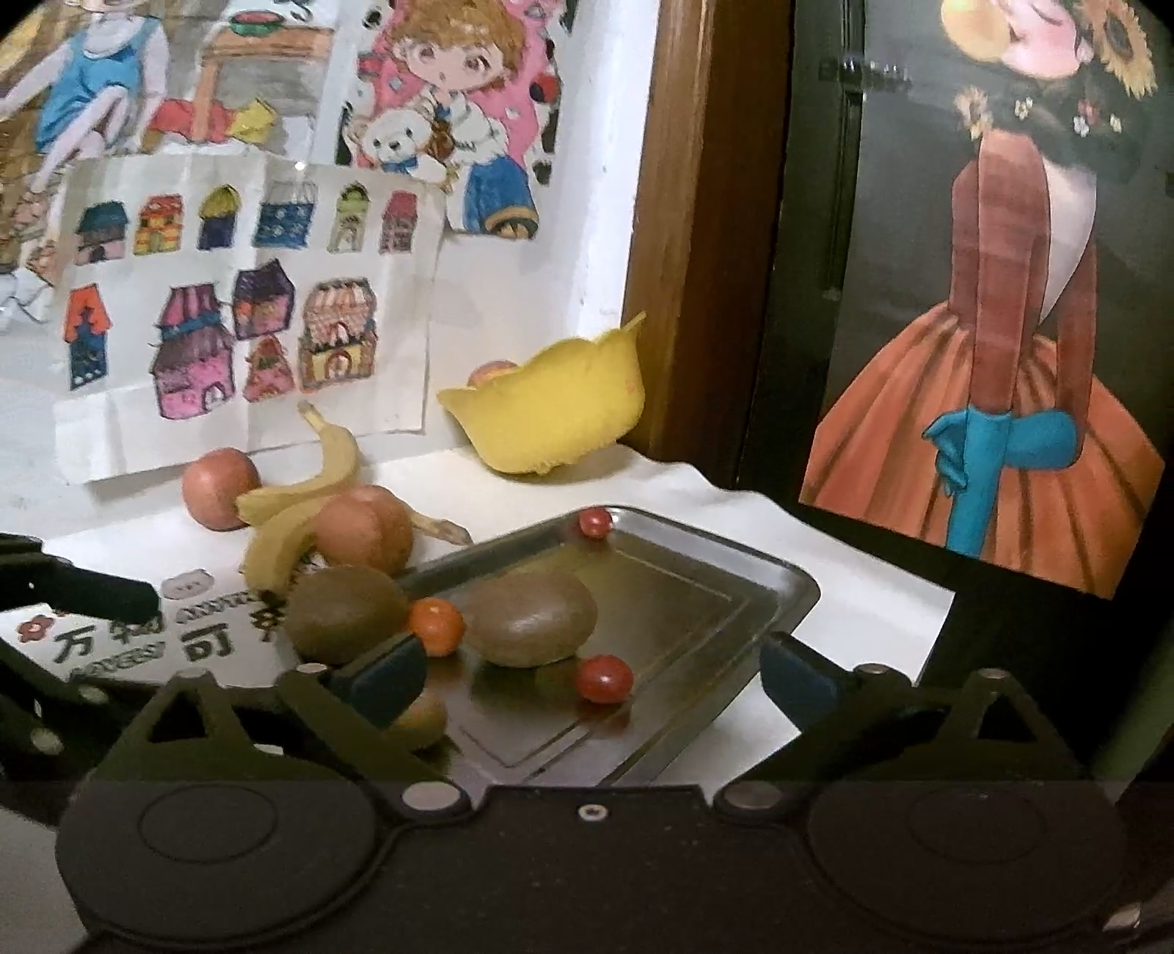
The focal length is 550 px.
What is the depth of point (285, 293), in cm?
39.7
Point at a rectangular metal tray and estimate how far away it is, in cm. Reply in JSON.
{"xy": [687, 601], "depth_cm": 35.4}
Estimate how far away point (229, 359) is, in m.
0.380
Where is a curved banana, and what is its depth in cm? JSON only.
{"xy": [283, 538], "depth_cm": 31.8}
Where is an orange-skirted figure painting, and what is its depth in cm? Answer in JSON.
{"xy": [980, 439], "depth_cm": 63.5}
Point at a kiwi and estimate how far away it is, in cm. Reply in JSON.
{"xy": [527, 621], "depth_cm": 26.1}
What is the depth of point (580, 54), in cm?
49.6
